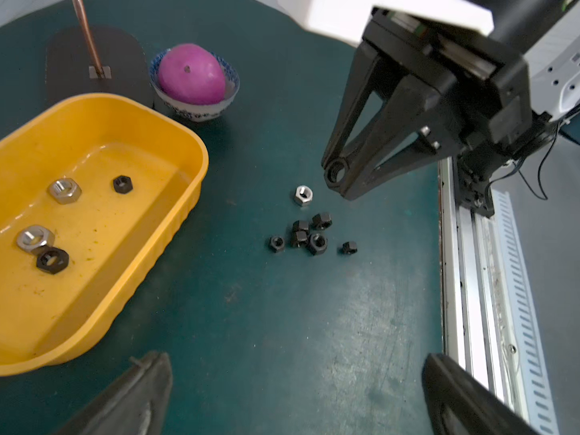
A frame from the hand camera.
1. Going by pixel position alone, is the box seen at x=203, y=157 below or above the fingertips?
above
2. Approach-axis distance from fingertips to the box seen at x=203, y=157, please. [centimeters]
approx. 22.1 cm
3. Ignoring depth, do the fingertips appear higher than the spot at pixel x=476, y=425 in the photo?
yes
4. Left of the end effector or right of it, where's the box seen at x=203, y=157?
left
